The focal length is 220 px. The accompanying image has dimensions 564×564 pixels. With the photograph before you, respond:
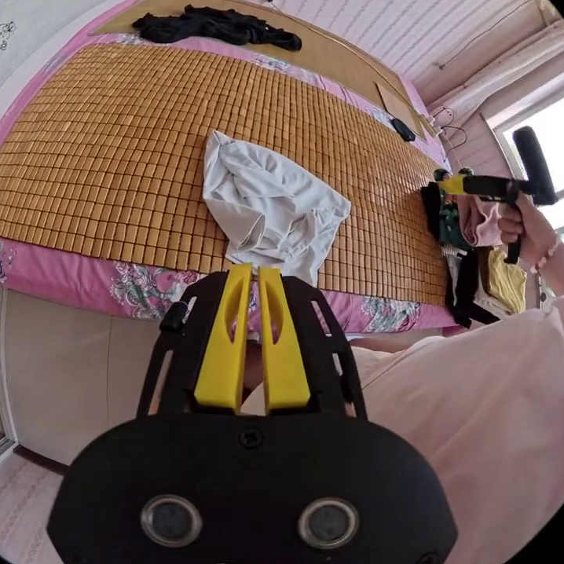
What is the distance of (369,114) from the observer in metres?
0.83

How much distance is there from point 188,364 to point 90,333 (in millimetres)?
1007

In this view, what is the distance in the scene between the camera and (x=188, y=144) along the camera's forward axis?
45.6cm

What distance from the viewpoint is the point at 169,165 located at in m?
0.43

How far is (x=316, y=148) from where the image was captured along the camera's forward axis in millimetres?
634

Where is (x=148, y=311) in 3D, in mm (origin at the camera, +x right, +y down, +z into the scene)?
(-277, 66, 407)

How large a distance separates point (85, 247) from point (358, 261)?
2.295 ft

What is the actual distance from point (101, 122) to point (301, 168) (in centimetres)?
58.0

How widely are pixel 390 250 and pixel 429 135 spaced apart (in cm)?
115.3

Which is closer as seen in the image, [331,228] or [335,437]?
[335,437]

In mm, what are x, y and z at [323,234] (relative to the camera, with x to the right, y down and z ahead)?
(110, -123, 570)

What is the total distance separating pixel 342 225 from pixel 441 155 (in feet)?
4.07

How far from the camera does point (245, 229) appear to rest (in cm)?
46.3

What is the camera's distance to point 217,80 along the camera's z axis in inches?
20.20

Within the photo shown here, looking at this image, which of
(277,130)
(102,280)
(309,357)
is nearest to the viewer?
(309,357)

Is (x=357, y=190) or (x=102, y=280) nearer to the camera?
(x=102, y=280)

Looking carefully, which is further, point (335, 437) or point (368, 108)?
point (368, 108)

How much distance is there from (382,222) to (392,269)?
16.4cm

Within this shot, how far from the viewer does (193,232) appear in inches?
17.51

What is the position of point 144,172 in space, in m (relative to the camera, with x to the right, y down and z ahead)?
(-0.311, -0.248, 0.404)

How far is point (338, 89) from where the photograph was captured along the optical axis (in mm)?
773

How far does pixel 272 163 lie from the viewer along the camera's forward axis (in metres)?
0.52

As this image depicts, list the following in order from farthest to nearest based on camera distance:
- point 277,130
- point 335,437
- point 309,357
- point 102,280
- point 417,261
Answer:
1. point 417,261
2. point 277,130
3. point 102,280
4. point 309,357
5. point 335,437
